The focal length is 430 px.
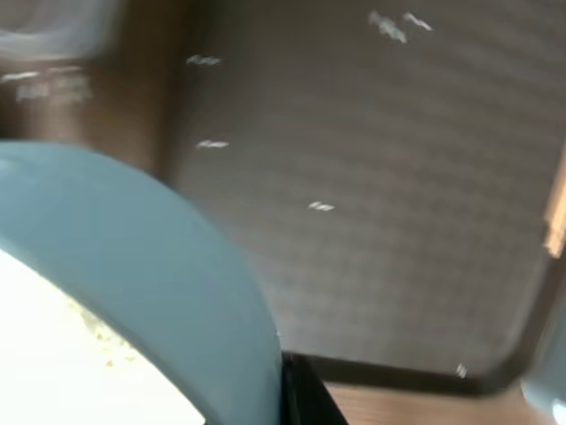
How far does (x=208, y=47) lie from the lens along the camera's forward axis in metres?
0.241

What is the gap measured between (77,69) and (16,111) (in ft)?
0.130

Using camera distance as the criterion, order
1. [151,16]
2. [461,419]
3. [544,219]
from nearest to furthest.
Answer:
[151,16] < [544,219] < [461,419]

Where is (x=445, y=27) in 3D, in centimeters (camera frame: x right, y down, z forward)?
(9.8, -11.2, 26.6)

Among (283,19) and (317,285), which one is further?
(317,285)

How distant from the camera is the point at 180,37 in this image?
23.7cm

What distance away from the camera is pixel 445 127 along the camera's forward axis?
11.01 inches

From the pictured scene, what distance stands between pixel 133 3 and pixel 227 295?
203 mm

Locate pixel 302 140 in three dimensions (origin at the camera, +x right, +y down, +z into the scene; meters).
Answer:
(0.012, -0.043, 0.263)

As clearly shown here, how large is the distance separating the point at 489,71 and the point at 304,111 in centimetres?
12.3

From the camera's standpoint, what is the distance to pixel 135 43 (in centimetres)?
23.3

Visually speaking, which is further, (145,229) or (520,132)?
(520,132)

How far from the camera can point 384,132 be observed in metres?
0.272

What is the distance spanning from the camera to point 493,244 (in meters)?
0.306

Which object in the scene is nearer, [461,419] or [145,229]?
[145,229]

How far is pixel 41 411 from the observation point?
115 mm

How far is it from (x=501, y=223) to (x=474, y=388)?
0.425 ft

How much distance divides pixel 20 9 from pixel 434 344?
1.077 feet

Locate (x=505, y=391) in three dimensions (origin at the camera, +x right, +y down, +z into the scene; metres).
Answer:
(0.171, 0.137, 0.330)

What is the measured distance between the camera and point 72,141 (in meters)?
0.239

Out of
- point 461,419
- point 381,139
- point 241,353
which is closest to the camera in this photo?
point 241,353

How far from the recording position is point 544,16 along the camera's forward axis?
277 mm

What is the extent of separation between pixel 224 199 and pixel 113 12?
0.116m
